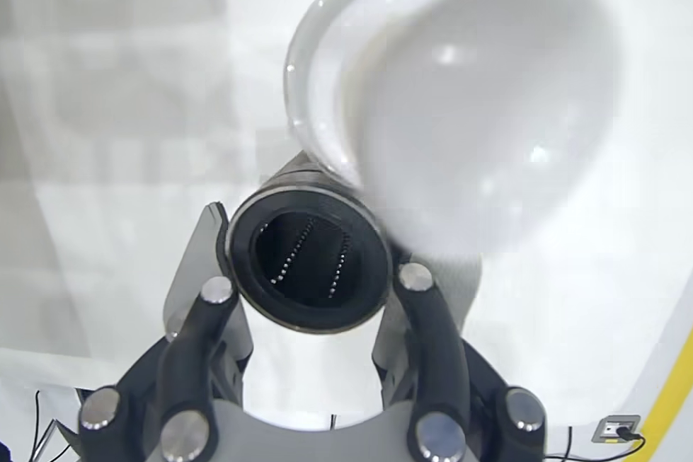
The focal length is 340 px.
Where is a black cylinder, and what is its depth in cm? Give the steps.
Position in the image: (284, 298)
Edges: (255, 193), (364, 322)
Size in the image = √((364 - 255)² + (322 - 193)²) = 169 px
Real size ≈ 4.9 cm
Distance from the camera = focal length · real size / size in the image = 340 · 4.9 / 169 = 9.9 cm
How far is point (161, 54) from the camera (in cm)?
14.7
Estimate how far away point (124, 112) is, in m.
0.159
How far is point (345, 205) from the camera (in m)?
0.096
